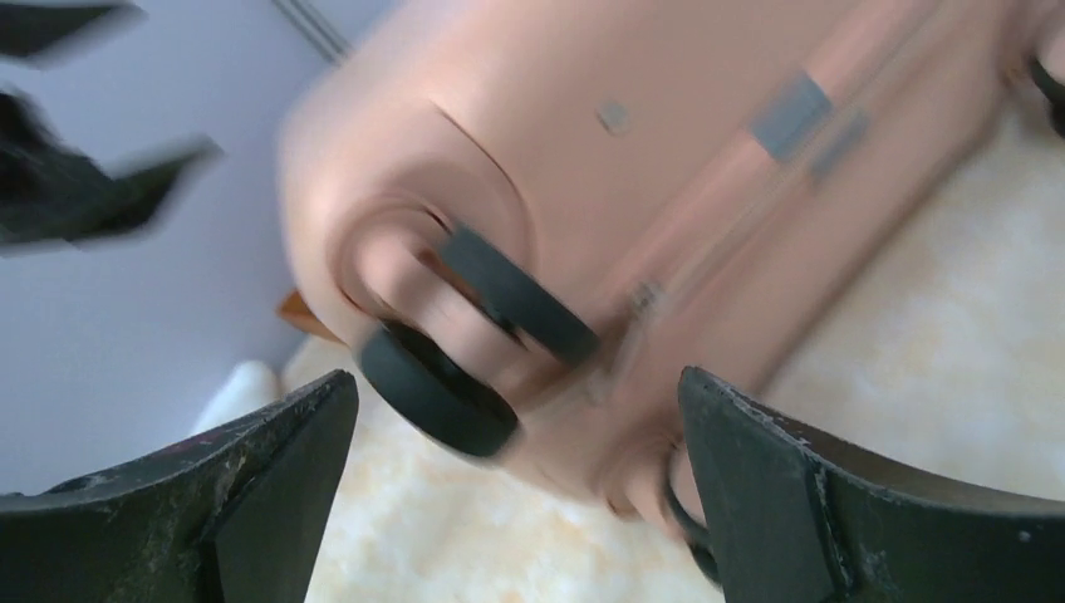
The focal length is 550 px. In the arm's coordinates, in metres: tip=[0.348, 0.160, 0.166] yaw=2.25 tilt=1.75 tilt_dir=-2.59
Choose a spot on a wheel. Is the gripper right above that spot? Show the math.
Wheel: at (448, 405)
Going straight down, the gripper lands at: (742, 593)
Gap right in the picture ≈ -0.020 m
Gap up in the picture ≈ -0.004 m
Picture right, in the arm's axes = (cos(yaw), sin(yaw)) = (cos(2.25), sin(2.25)) = (-0.628, 0.778)
Picture up, in the arm's axes = (-sin(yaw), cos(yaw)) = (-0.778, -0.628)
Move = gap right × picture right + gap up × picture up = -0.020 × (-0.628, 0.778) + (-0.004) × (-0.778, -0.628) = (0.016, -0.013) m
Target = tip + move = (0.348, 0.160) + (0.016, -0.013) = (0.364, 0.147) m
Length of the move = √(0.016² + (-0.013)²) = 0.021 m
Lined up (within 0.02 m)? 0.021 ≥ 0.02, so no
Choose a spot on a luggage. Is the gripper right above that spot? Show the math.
Luggage: at (597, 197)
Going straight down, the gripper lands at: (742, 593)
Gap right in the picture ≈ 0.031 m (measured in the arm's xy plane; from this camera angle, the point appears left of the landing spot)
Gap up in the picture ≈ 0.083 m
Picture right, in the arm's axes = (cos(yaw), sin(yaw)) = (cos(2.25), sin(2.25)) = (-0.628, 0.778)
Picture up, in the arm's axes = (-sin(yaw), cos(yaw)) = (-0.778, -0.628)
Move = gap right × picture right + gap up × picture up = 0.031 × (-0.628, 0.778) + 0.083 × (-0.778, -0.628) = (-0.084, -0.028) m
Target = tip + move = (0.348, 0.160) + (-0.084, -0.028) = (0.264, 0.132) m
Length of the move = √((-0.084)² + (-0.028)²) = 0.089 m
Lined up (within 0.02 m)? 0.089 ≥ 0.02, so no
